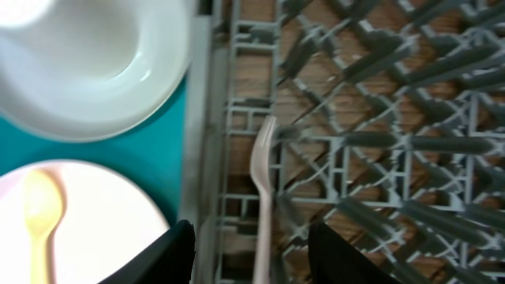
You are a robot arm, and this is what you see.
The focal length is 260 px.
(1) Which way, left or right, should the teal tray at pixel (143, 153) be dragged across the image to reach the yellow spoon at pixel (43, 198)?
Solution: Left
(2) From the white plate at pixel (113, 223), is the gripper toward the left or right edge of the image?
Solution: Right
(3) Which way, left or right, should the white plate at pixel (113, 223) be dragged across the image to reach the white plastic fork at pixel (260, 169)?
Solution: Right
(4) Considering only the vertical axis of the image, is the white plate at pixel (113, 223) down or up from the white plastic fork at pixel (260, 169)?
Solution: Down
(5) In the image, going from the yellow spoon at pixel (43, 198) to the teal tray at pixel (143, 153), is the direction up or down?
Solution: Up
